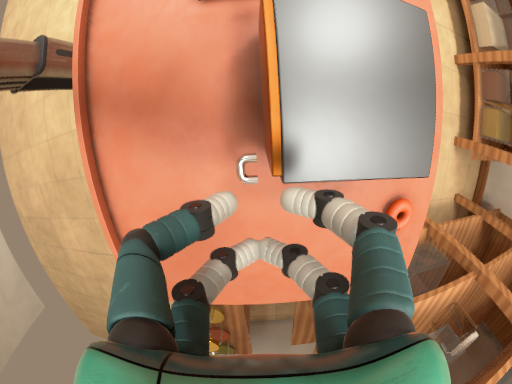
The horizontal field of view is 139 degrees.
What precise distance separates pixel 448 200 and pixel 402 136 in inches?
71.70

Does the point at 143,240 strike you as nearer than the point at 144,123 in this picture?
Yes

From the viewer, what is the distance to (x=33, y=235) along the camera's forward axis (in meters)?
1.375

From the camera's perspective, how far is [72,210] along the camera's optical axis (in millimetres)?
1245

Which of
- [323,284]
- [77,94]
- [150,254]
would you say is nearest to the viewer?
[150,254]

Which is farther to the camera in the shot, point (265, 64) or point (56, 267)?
point (56, 267)

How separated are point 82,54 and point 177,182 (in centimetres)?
28.6

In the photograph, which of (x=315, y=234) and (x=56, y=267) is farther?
(x=56, y=267)

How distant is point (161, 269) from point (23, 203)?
2.685 meters

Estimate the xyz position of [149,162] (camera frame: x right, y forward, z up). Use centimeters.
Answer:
(-16.4, 29.3, 4.5)

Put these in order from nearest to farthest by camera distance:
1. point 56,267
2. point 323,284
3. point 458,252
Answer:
point 323,284 < point 458,252 < point 56,267

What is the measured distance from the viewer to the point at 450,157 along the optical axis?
1097 mm

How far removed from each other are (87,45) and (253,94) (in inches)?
12.25

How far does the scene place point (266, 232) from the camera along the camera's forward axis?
13.30 inches

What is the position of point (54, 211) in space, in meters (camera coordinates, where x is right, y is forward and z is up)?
(-1.789, 1.253, -0.173)

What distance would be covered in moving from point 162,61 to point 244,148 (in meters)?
0.178

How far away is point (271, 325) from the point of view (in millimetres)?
1589

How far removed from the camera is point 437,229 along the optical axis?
83.0 cm

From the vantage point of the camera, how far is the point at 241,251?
0.127 meters

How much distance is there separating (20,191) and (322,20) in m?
2.704

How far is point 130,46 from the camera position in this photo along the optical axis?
224 millimetres

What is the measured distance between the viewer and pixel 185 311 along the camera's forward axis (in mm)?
80

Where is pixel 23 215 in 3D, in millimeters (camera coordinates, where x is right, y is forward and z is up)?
(-2577, 1284, -260)
